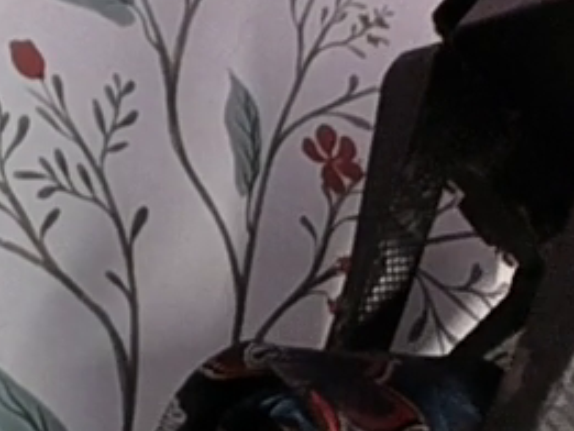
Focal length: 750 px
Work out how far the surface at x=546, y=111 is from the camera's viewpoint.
13.0 centimetres.
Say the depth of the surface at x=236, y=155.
15.1 centimetres.
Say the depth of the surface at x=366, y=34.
19.1 centimetres.
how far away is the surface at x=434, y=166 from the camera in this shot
13.1 centimetres.
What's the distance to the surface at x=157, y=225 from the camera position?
13.5 centimetres.
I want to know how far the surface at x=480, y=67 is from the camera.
13.2 centimetres.
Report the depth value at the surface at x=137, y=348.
12.3 centimetres.
